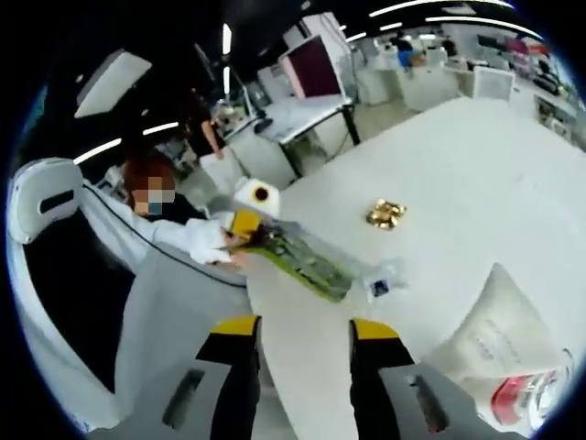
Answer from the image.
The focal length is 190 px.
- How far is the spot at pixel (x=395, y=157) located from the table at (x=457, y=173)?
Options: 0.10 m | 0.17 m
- 0.17 m
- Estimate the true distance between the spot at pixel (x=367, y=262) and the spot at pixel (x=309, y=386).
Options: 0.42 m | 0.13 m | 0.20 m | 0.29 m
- 0.20 m
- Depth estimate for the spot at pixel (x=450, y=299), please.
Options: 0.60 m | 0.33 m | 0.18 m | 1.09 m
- 0.18 m
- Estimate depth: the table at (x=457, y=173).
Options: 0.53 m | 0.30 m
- 0.30 m
